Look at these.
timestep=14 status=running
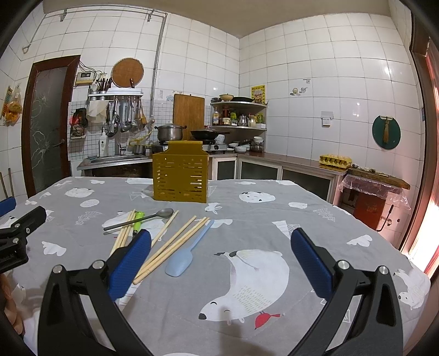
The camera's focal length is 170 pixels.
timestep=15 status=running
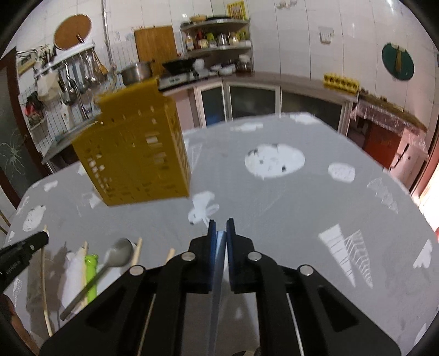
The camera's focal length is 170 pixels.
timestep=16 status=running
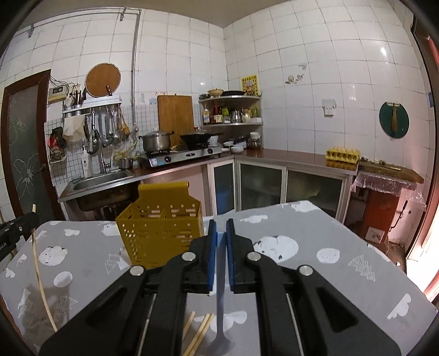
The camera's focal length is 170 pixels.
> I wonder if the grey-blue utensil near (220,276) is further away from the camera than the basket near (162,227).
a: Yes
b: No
b: No
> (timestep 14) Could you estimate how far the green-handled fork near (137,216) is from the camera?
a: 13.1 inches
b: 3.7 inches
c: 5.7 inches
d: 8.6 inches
a: 13.1 inches
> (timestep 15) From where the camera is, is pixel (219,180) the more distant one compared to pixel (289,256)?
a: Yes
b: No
a: Yes
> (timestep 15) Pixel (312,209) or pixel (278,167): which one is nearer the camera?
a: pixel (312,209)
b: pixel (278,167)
a: pixel (312,209)
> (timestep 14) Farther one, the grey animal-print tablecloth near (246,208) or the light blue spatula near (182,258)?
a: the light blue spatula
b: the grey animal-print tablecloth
b: the grey animal-print tablecloth
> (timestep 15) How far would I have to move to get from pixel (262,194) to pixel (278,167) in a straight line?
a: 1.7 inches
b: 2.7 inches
b: 2.7 inches
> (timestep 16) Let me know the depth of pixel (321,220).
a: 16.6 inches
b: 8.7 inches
a: 16.6 inches
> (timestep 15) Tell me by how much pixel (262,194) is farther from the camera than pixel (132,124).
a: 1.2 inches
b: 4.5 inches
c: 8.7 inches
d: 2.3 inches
d: 2.3 inches
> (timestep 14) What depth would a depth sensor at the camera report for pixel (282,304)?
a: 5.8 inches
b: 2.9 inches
a: 5.8 inches
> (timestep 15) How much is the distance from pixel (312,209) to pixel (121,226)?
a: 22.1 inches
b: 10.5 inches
b: 10.5 inches
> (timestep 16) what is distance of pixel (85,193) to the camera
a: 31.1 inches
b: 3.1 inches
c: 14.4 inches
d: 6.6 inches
a: 31.1 inches
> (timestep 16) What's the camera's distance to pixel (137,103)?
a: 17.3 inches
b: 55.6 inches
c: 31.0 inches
b: 55.6 inches
